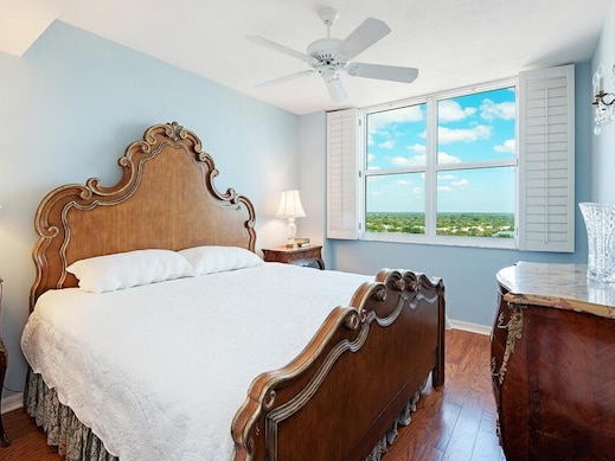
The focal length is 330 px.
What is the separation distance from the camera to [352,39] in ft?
5.71

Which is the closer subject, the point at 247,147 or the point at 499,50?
the point at 499,50

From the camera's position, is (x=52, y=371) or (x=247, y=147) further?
(x=247, y=147)

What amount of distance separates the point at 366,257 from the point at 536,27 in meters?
2.75

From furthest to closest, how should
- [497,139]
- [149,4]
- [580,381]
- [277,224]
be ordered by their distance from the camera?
[277,224] → [497,139] → [149,4] → [580,381]

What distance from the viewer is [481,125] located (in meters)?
3.42

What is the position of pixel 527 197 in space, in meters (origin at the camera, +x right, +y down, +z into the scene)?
(2.06, -0.32, 3.09)

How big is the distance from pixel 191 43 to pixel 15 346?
7.95ft

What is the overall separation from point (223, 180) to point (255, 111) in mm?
942

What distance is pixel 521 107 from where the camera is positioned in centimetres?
304

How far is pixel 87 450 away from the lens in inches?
60.8

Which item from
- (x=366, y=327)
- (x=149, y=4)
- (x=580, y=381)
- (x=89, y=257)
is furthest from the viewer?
(x=89, y=257)

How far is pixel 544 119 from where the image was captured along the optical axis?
294cm

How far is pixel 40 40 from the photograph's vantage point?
221cm

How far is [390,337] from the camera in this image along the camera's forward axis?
1746 millimetres

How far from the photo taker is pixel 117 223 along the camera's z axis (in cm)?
259

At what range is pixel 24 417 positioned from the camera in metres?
2.16

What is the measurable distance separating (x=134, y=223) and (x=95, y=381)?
1560mm

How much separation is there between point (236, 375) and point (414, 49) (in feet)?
8.59

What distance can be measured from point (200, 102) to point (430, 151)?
8.16ft

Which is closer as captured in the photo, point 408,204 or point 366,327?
point 366,327

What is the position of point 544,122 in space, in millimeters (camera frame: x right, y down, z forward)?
(2148, -984, 2947)

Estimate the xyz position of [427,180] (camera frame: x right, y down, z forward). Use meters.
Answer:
(1.35, -0.57, 3.72)
